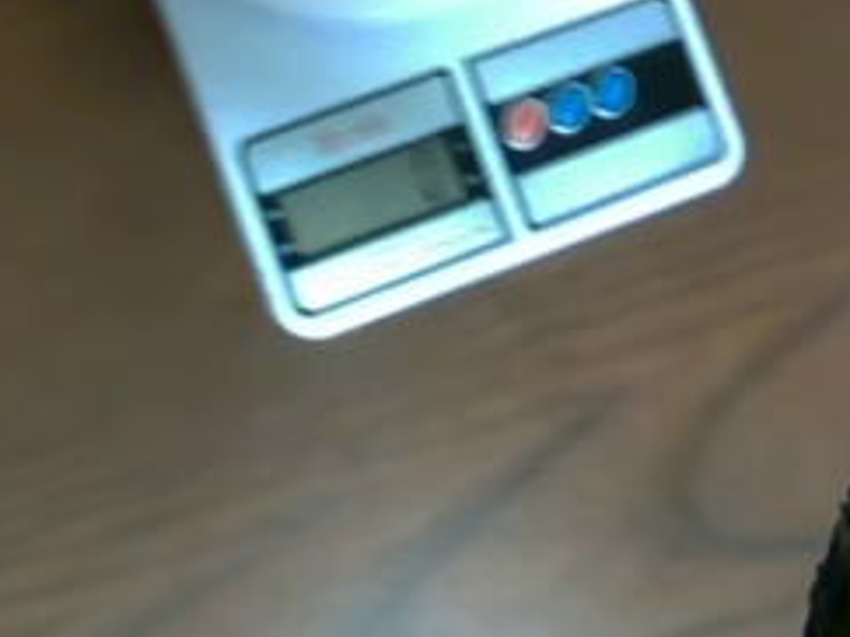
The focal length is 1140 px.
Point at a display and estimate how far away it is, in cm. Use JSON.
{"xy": [390, 190], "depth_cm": 33.6}
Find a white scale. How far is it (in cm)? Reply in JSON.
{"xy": [459, 92], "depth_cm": 34.1}
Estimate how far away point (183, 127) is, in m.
0.356
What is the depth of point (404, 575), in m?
0.331
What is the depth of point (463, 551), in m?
0.333
